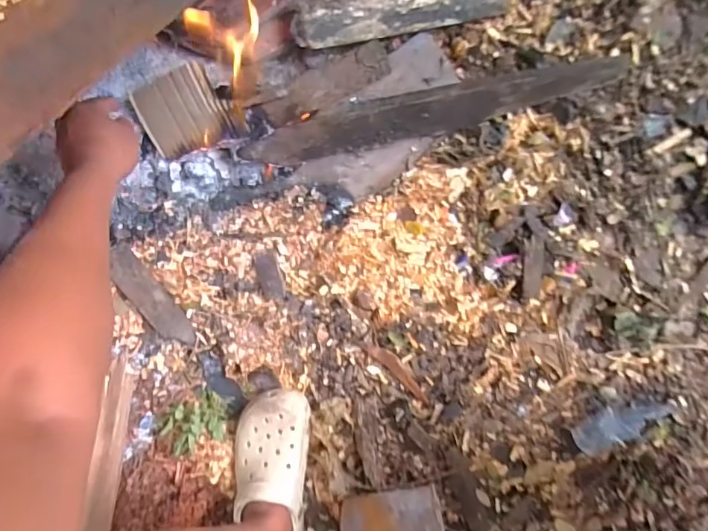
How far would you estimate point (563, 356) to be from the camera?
62.7 centimetres

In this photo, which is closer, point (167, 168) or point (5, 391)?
point (5, 391)

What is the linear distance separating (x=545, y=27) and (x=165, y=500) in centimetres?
87.7

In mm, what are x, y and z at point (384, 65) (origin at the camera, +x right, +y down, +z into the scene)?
(39, -260, 563)

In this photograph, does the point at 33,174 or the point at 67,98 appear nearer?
the point at 67,98

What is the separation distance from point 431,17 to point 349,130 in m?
0.189

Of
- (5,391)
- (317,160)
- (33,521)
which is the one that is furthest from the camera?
(317,160)

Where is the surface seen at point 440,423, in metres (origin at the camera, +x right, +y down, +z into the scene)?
(0.130, 0.236, 0.647)

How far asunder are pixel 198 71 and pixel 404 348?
0.464 m

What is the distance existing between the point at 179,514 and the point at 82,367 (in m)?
0.453

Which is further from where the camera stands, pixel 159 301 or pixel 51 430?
pixel 159 301

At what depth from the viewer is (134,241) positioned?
603 mm

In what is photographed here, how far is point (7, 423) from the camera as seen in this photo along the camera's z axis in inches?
8.38

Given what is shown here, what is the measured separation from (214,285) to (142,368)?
166 millimetres

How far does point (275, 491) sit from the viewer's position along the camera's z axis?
0.584m

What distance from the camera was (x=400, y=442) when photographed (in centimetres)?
65.6

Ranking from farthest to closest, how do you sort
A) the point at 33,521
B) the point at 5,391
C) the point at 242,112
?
the point at 242,112
the point at 5,391
the point at 33,521

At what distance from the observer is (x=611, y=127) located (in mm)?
609

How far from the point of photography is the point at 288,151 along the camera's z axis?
56.2cm

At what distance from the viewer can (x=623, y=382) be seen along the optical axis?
0.623 m

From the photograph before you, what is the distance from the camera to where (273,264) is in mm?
633

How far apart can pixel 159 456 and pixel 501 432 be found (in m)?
0.506

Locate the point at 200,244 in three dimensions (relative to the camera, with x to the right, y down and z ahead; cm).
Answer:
(-22.1, -3.1, 62.5)
